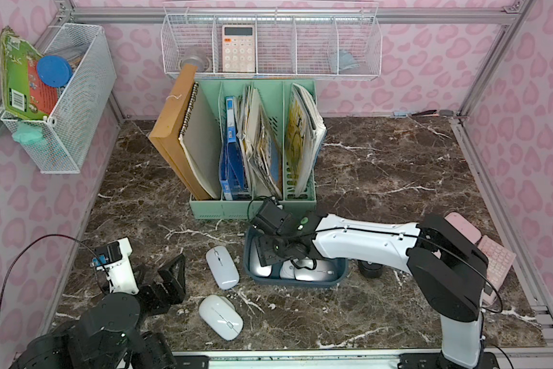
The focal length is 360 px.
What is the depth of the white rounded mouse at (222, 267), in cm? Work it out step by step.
Edge pixels: (211, 245), (233, 289)
True size ≈ 12.1 cm
Size in pixels = sqrt((233 - 211)^2 + (289 - 245)^2) = 49 px
Depth = focal length * true size / size in pixels = 360 * 12.1 / 49 = 88.9 cm
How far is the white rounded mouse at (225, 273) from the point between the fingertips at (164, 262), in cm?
22.7
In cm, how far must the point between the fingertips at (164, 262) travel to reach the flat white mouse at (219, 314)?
20.4
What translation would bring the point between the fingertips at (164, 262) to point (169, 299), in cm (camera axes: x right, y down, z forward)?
3.3, 3.5, -8.2
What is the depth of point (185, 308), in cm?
83.7
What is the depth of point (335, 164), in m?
1.100
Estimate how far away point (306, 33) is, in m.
1.028
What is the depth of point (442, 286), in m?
0.468
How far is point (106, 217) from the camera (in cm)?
99.4
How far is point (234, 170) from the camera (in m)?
0.954
